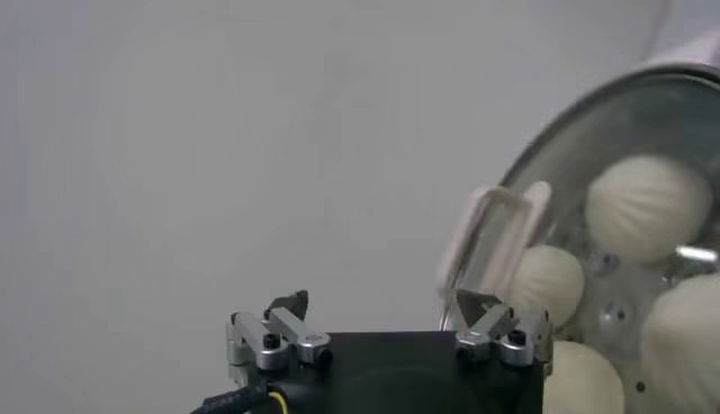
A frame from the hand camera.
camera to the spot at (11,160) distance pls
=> Around 517 millimetres
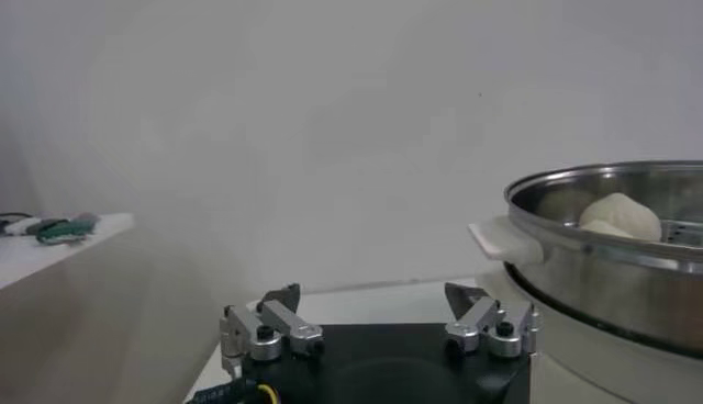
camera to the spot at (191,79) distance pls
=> Around 586 millimetres
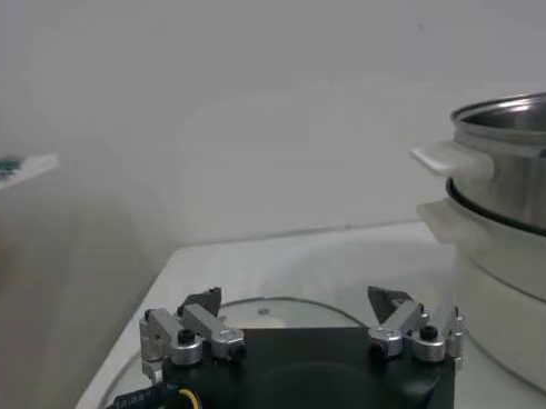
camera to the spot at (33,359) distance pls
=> Around 791 millimetres
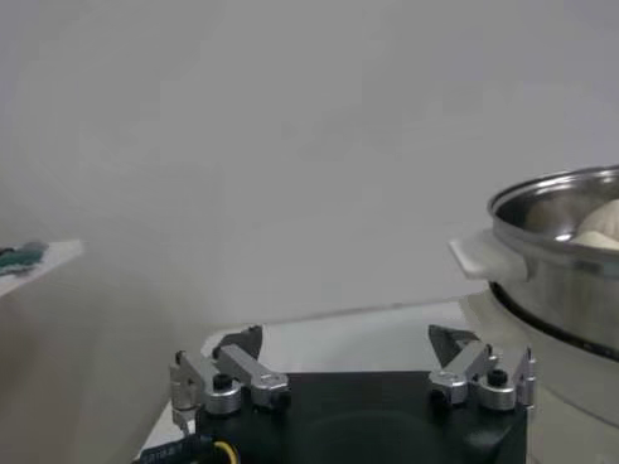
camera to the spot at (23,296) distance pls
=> Around 726 millimetres
